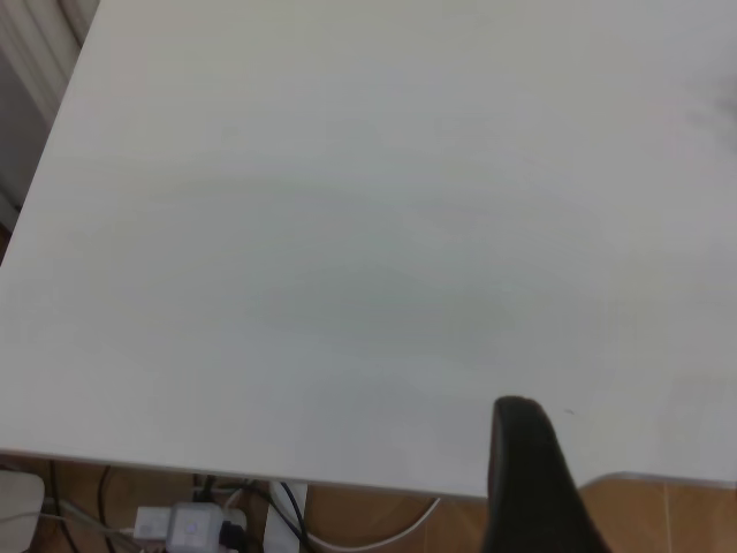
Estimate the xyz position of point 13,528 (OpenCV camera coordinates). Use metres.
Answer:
(-0.633, 0.425, 1.240)

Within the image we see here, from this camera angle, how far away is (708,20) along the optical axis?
620mm

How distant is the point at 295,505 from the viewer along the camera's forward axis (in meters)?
1.229

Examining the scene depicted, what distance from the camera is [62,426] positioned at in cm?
48.2

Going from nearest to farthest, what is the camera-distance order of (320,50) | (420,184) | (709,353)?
1. (709,353)
2. (420,184)
3. (320,50)

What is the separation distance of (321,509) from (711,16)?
96.6 cm

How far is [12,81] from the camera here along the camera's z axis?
0.793 meters

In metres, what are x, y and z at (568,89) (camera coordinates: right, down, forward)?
(0.160, -0.164, 0.592)

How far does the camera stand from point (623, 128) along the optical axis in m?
0.575

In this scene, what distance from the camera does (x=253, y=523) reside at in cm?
123.3

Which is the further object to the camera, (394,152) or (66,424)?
(394,152)

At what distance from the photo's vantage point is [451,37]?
62.0cm

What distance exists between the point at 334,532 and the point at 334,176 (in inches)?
33.05

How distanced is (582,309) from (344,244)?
0.181 meters

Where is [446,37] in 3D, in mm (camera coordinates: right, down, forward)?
(61, -217, 620)

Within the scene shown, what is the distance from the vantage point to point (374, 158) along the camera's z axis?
569 mm

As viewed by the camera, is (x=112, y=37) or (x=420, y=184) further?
(x=112, y=37)

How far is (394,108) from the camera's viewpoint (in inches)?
23.18

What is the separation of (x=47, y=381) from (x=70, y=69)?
0.414 metres

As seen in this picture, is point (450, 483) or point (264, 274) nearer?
point (450, 483)

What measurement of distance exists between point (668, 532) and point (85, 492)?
102.7 centimetres

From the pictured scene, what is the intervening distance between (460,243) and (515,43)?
204 millimetres

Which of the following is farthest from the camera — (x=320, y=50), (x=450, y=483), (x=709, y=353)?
(x=320, y=50)
